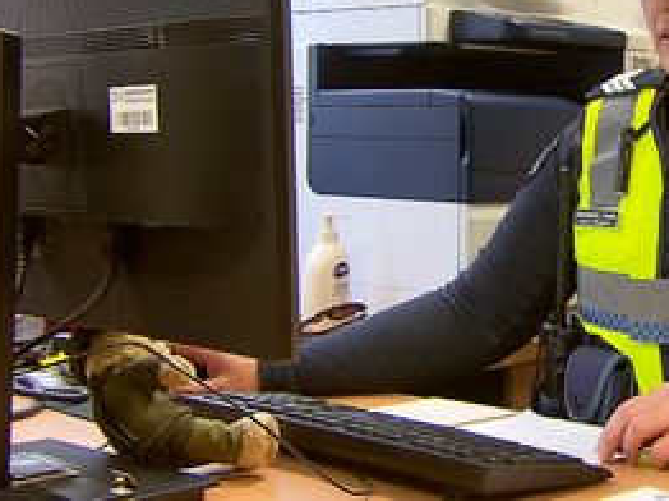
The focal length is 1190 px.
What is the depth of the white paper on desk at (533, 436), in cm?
129.1
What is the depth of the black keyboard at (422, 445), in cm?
106.4
